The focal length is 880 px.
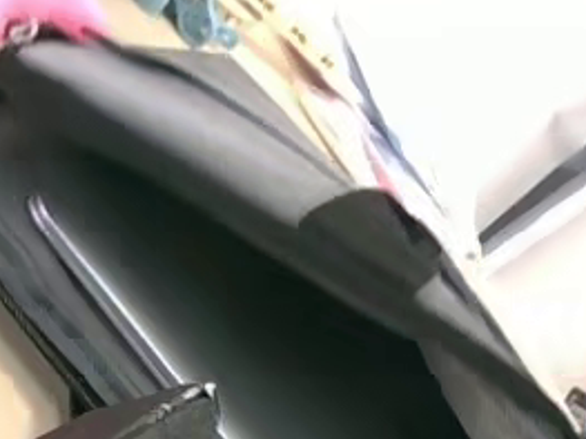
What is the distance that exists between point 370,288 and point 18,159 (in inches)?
3.95

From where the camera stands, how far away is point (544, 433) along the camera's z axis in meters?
0.282

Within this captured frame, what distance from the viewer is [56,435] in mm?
84

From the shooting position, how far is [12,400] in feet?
0.693

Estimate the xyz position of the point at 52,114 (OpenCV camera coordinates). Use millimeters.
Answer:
(-65, -28, 260)

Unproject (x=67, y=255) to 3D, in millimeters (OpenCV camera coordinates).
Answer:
(-57, 10, 238)

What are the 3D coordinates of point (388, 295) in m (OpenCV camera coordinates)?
(0.027, 0.021, 0.248)

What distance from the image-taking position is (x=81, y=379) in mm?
226

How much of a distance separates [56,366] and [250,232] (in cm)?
6.1

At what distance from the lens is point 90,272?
0.238 meters

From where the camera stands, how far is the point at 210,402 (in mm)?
105

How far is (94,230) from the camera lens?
0.830 feet

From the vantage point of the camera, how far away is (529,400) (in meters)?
0.275

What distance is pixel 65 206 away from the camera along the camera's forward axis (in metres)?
0.252
